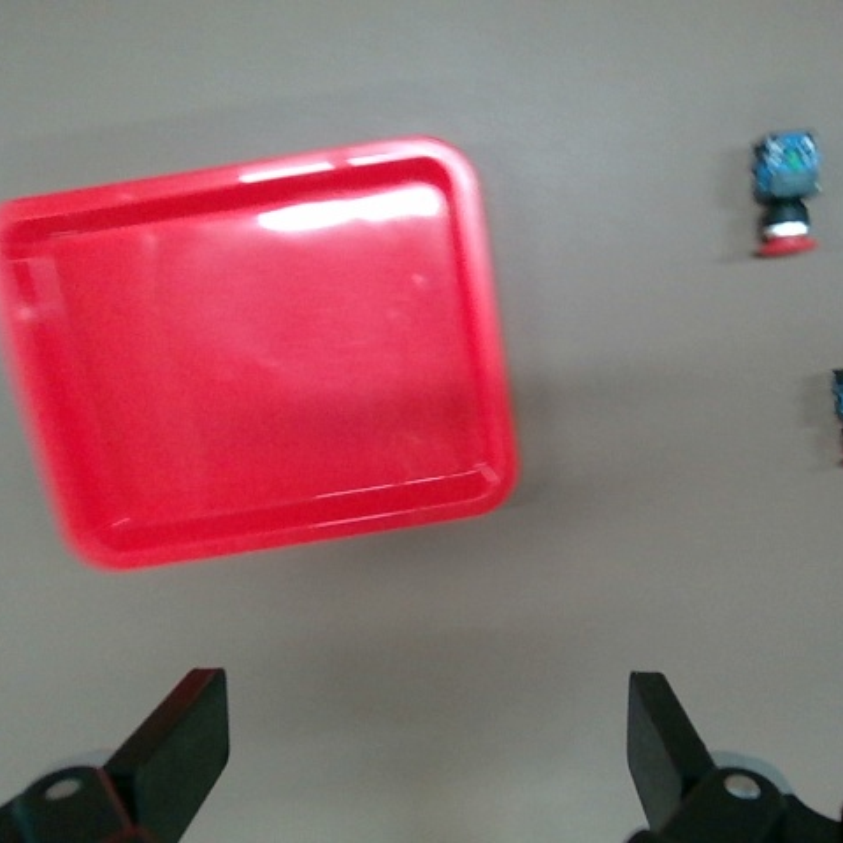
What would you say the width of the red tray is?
33.6 cm.
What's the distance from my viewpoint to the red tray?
49.3 cm.
